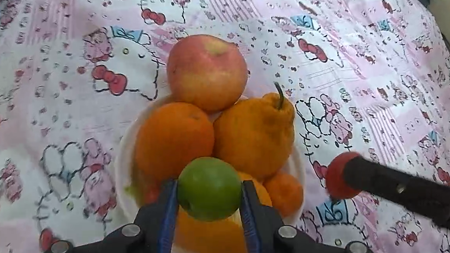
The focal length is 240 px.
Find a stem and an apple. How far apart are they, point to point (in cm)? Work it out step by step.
Stem: pixel (281, 97), depth ≈ 20.2 cm
Apple: pixel (206, 72), depth ≈ 20.7 cm
Offset across the image ≈ 6.9 cm
Depth offset = 20.7 - 20.2 = 0.5 cm
Straight-line distance = √(offset across the image² + depth offset²) = √(6.9² + 0.5²) = 6.9 cm
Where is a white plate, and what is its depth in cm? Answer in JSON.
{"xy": [125, 156], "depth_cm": 22.5}
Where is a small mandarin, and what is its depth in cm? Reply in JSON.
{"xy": [284, 193], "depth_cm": 21.1}
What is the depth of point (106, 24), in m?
0.324
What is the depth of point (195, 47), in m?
0.216
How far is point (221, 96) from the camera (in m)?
0.217
